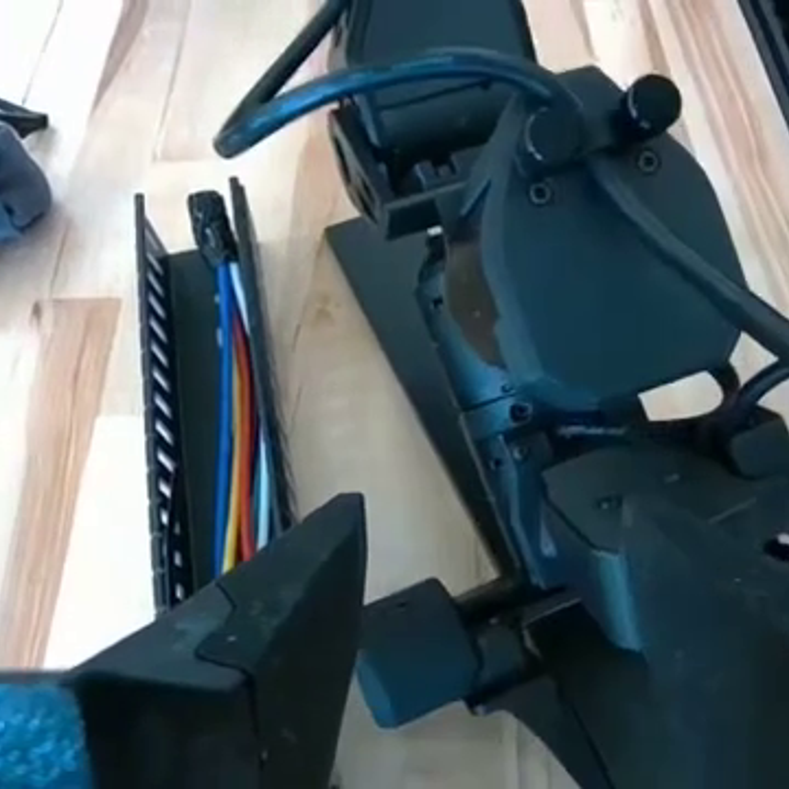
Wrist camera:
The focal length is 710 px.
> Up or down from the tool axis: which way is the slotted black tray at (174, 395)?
Down.
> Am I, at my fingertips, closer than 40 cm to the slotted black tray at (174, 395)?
Yes.
